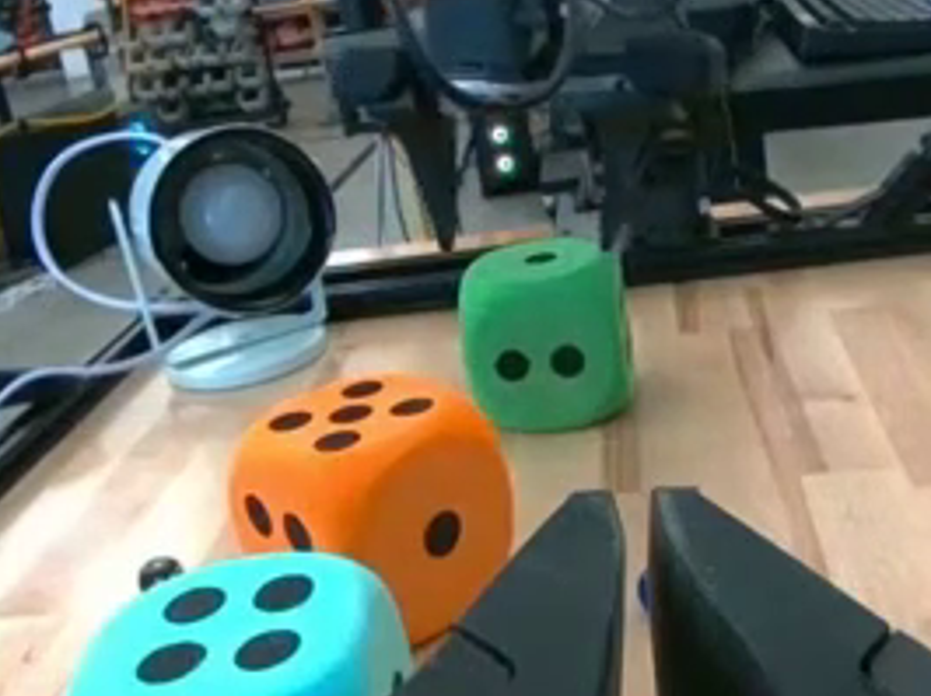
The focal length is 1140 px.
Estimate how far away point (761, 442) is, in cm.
52.3
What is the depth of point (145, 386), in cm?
71.0
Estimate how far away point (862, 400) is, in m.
0.551
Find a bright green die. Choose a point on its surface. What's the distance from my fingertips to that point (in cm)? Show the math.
Where the fingertips would meet: pixel (636, 530), depth ≈ 11.0 cm
Bright green die: pixel (540, 288), depth ≈ 53.7 cm
Ahead = object depth - fingertip depth = 53.7 - 11.0 = 42.7 cm
Right of the fingertips ≈ -0.6 cm
Down from the fingertips ≈ -4.0 cm
Distance = √(ahead² + right² + down²) = √(42.7² + (-0.6)² + (-4.0)²) = 42.9 cm
